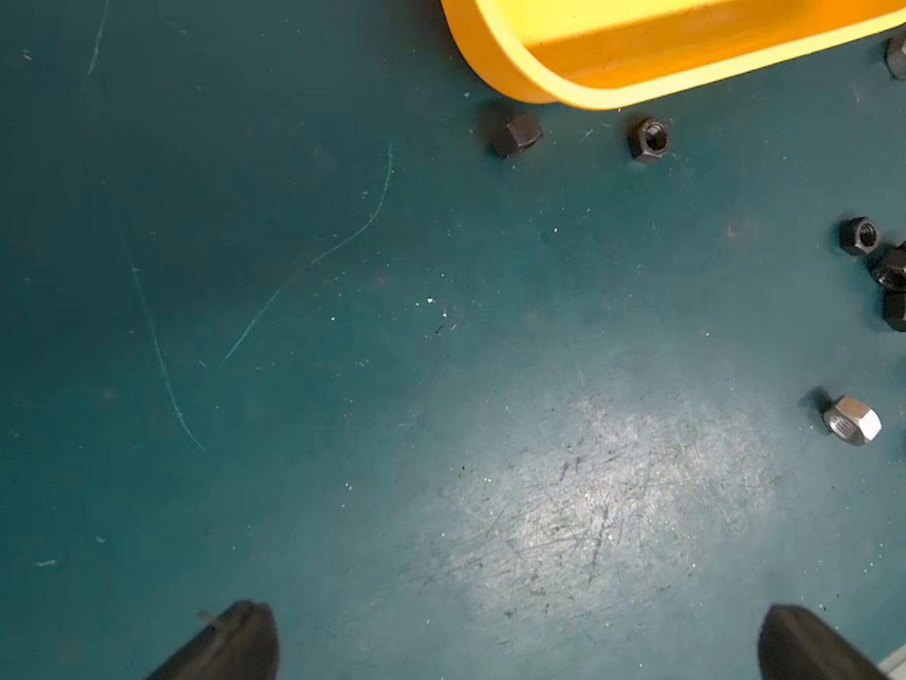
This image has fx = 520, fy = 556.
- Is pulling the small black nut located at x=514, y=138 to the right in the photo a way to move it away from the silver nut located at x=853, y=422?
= no
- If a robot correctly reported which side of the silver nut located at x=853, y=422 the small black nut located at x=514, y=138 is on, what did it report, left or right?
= left
